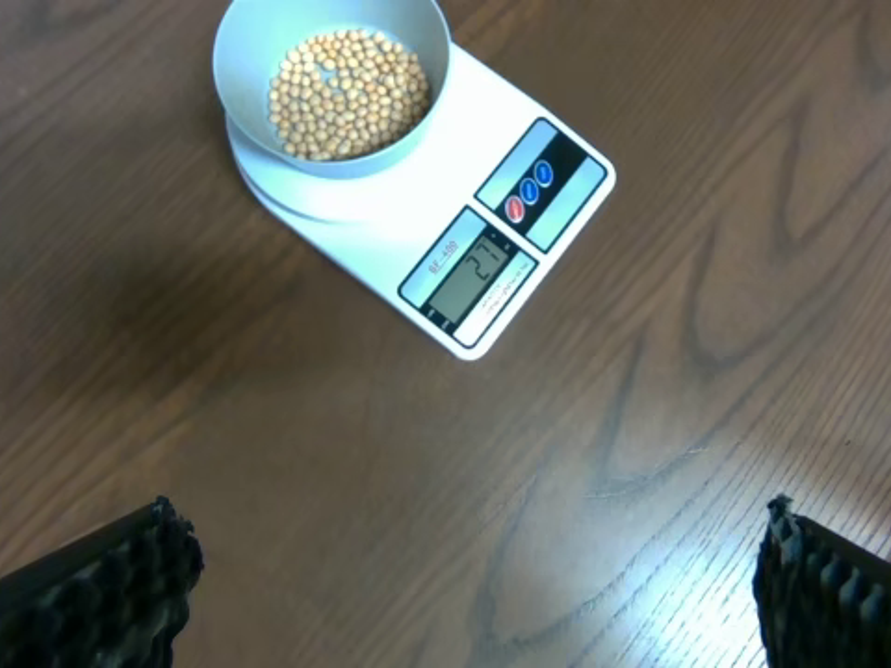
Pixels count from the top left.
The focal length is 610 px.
Prompt: Exercise: find the lateral displacement from the fingertips to the bowl at (251, 30).
Response: left 122 mm

Prompt: What distance is the white scale at (450, 229) from the robot's fingertips?
Response: 277 mm

Prompt: How much more must the gripper move forward for its fingers to be level with the bowl at (251, 30)?
Response: 285 mm

Prompt: Does pointing the jaws straight at the bowl at (251, 30) require an upward or a downward shift in the gripper camera image?
Response: up

